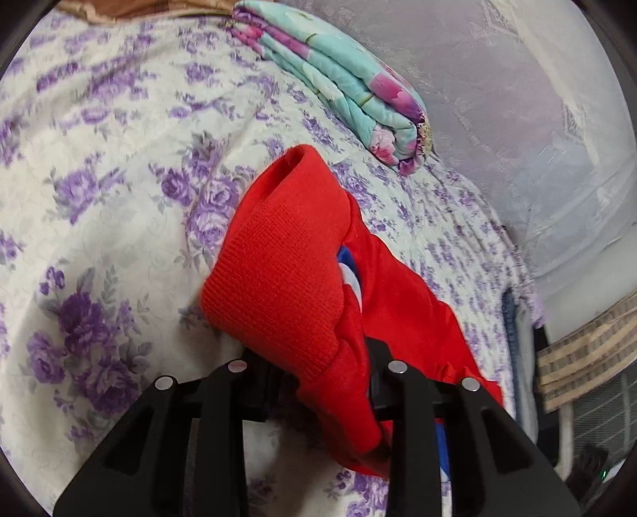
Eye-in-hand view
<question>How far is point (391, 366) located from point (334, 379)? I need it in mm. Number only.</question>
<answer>23</answer>
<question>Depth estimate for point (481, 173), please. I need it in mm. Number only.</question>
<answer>637</answer>
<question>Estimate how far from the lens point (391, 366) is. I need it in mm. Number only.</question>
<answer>76</answer>
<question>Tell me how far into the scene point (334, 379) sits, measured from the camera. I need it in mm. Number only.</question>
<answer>68</answer>
